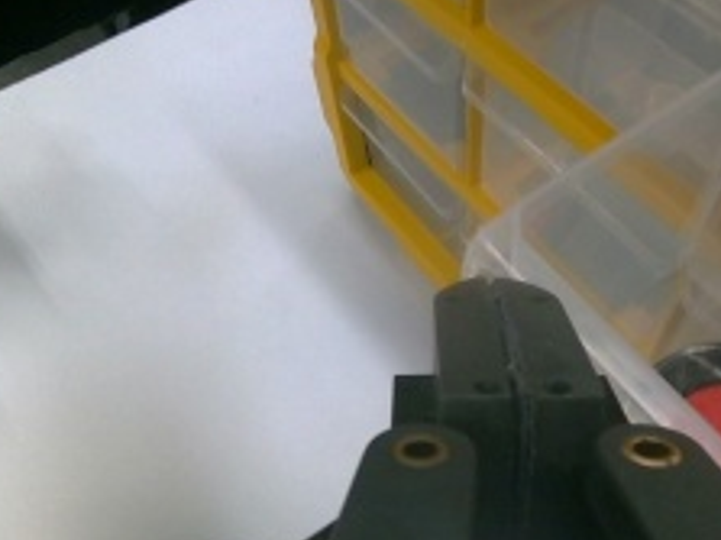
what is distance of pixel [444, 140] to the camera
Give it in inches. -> 13.7 inches from the camera.
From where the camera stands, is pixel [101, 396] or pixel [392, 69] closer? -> Pixel [392, 69] is closer.
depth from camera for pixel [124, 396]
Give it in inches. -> Maybe 17.6 inches.
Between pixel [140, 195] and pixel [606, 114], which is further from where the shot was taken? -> I think pixel [140, 195].
